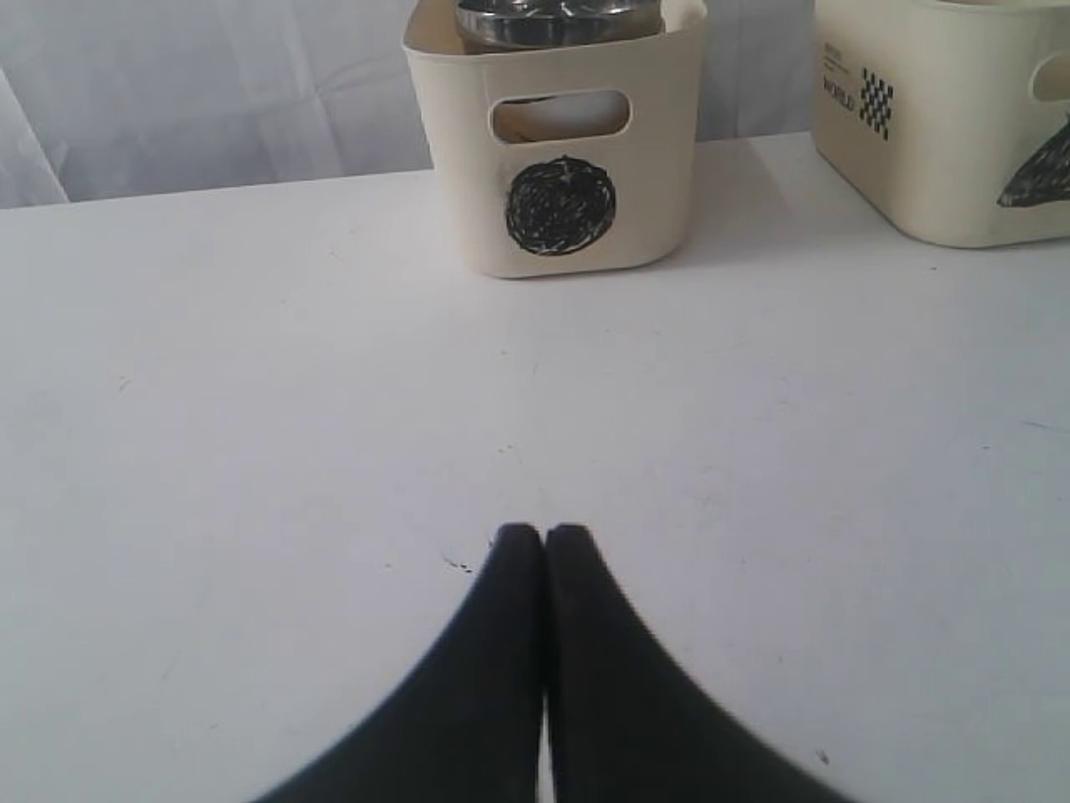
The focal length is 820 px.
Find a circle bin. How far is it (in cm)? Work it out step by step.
Location: (577, 199)
Edge pixels: (428, 138), (694, 138)
Size in pixels = 694 - 428 = 266 px
Physical size: about 15.4 cm
Depth = focal length * physical size / size in pixels = 820 * 15.4 / 266 = 47.5 cm
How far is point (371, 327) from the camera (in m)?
0.50
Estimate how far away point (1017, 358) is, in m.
0.41
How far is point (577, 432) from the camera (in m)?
0.40
